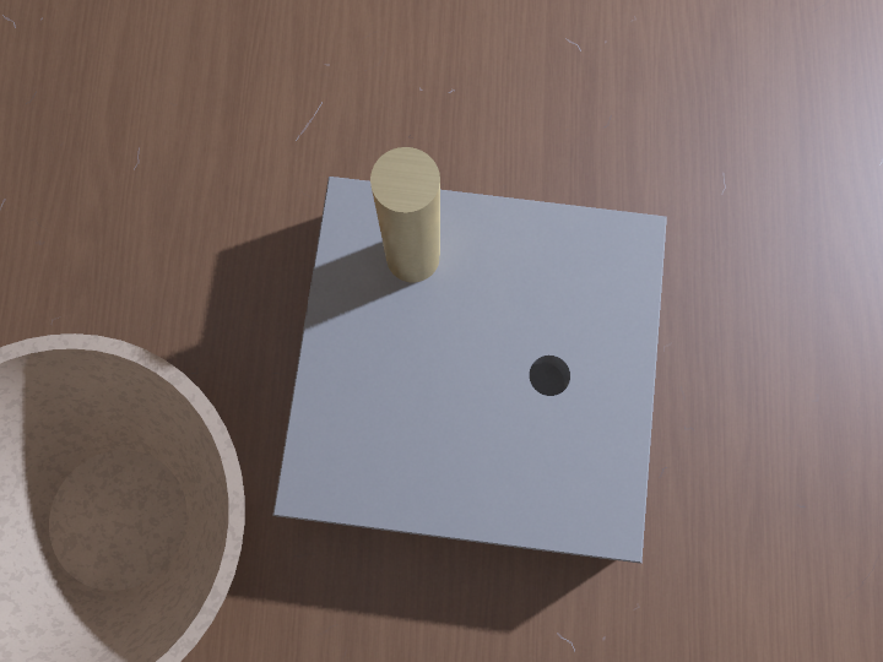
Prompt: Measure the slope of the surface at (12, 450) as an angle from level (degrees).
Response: 58 degrees

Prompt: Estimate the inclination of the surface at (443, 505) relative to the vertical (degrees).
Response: 90 degrees

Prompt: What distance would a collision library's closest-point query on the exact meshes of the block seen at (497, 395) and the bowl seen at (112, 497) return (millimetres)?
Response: 11 mm

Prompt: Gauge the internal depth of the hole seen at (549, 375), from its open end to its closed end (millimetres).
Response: 15 mm

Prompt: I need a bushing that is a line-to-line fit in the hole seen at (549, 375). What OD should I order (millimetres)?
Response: 14 mm

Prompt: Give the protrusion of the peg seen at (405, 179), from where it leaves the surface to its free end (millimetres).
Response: 68 mm

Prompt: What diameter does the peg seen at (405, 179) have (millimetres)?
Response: 18 mm

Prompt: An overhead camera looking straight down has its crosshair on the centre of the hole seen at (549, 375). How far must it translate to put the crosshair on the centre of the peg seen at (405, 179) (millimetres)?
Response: 61 mm

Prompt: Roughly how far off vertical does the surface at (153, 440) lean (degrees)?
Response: 35 degrees

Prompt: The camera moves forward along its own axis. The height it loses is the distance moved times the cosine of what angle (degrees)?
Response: 12 degrees

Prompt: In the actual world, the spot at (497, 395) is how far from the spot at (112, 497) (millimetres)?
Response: 143 mm

